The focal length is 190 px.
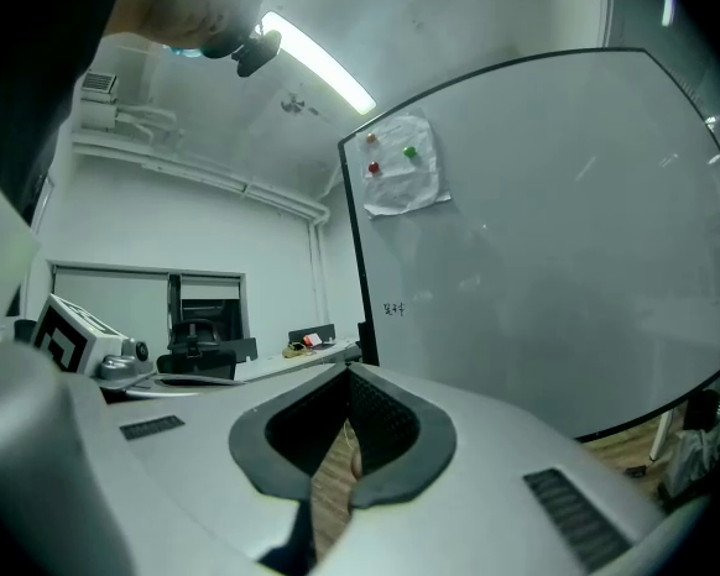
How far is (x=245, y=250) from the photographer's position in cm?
203.9

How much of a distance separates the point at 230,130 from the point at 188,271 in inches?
70.23

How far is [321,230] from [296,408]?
10.210 ft

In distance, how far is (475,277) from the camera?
0.322m

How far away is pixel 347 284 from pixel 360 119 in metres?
2.342

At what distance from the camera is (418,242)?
1.252 ft

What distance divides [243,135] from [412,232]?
273.2cm

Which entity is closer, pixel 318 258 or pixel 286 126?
pixel 286 126

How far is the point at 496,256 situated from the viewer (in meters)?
0.300

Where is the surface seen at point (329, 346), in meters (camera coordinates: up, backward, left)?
(-0.729, -2.248, 0.369)

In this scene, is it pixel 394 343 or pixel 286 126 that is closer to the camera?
pixel 394 343

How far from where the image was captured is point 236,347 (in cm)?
164.9

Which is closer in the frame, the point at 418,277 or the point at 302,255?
the point at 418,277

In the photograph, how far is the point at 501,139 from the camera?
268 millimetres

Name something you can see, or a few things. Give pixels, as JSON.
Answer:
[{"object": "whiteboard", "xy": [548, 250]}]

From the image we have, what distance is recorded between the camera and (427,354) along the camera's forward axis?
1.216ft

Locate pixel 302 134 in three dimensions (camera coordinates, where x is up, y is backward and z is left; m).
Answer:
(2.057, -1.977, 0.756)

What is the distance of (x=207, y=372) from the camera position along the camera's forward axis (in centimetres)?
89.7
